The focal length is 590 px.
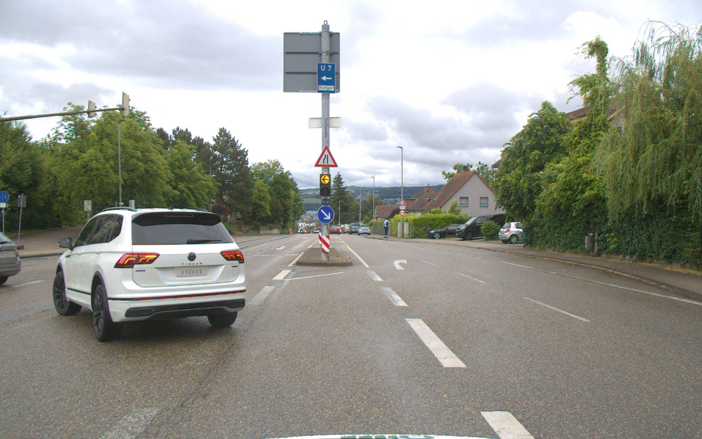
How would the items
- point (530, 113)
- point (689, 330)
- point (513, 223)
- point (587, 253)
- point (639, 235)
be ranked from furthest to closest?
point (513, 223) > point (530, 113) > point (587, 253) > point (639, 235) > point (689, 330)

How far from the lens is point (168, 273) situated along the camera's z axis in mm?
6971

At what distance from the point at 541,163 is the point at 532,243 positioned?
4.54 m

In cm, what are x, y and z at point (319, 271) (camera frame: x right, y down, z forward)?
(-111, 157, 1735)

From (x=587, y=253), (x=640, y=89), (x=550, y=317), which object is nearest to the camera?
(x=550, y=317)

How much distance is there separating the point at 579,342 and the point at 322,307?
4485mm

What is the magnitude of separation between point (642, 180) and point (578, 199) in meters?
8.10

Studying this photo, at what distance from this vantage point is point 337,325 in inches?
334

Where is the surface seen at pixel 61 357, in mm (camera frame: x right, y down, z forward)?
(-3317, 1513, 6639)

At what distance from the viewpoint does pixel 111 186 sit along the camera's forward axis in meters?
43.2

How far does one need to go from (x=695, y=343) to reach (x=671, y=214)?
46.4ft

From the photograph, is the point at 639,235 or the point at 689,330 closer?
the point at 689,330

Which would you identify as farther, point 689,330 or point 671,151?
point 671,151

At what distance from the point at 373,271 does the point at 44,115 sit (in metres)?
14.8

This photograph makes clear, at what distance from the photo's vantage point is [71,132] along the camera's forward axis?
4517 cm

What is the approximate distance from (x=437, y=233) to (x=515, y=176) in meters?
22.3

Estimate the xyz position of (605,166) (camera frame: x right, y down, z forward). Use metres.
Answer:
(7.94, -1.50, 18.81)

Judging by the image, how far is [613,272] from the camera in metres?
19.0

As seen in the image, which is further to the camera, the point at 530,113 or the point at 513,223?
the point at 513,223

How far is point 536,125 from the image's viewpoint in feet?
110

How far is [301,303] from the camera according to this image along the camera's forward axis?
1082cm

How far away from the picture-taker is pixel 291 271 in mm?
17428

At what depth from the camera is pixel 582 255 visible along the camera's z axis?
26.0 m
